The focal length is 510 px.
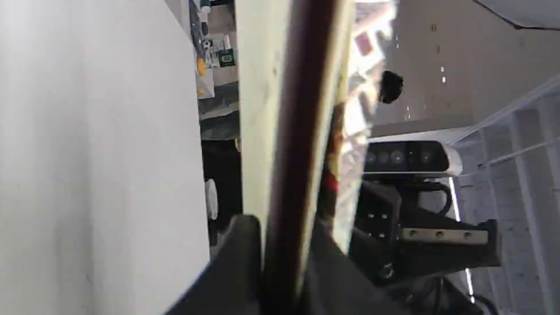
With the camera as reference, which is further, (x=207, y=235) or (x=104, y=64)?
(x=207, y=235)

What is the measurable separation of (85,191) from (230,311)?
11.68 inches

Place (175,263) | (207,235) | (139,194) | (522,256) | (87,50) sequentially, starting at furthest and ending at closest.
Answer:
1. (522,256)
2. (207,235)
3. (175,263)
4. (139,194)
5. (87,50)

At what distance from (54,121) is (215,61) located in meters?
2.164

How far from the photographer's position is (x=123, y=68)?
1.487 ft

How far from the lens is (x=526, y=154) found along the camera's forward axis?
4.933 m

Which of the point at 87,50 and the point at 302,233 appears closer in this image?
the point at 302,233

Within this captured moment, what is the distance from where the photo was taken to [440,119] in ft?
18.065

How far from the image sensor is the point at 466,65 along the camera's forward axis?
17.704 ft

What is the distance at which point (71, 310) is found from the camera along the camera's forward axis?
1.033 feet

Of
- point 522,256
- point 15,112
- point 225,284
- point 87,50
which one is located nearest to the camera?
point 225,284

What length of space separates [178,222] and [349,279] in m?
0.525

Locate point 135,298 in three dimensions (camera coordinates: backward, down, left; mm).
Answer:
(-430, 116, 119)

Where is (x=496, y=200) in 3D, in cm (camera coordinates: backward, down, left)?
(-530.1, 43.4, -218.1)

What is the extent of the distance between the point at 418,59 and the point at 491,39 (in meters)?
0.727

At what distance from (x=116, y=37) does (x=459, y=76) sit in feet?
17.788

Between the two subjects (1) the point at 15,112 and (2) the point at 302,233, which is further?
(1) the point at 15,112

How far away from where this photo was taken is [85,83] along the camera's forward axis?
0.359m

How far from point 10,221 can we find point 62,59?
0.386 ft

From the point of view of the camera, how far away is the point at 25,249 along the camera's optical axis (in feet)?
0.872

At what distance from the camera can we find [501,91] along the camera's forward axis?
4.979 meters

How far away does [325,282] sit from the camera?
0.087 m

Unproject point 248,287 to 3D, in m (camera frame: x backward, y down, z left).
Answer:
(-0.085, 0.021, 0.005)
